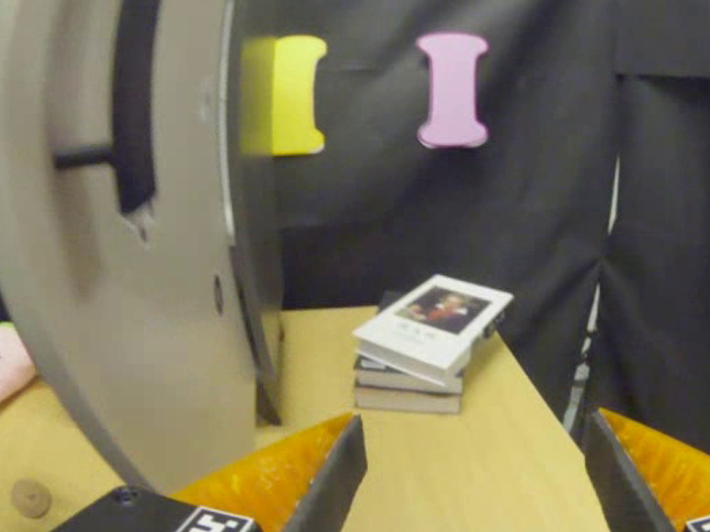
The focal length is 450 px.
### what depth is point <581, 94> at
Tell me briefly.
I'd say 742 millimeters.

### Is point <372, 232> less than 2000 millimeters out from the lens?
Yes

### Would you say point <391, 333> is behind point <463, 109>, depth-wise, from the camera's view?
No

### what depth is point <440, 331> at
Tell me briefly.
Somewhere near 591 millimeters.

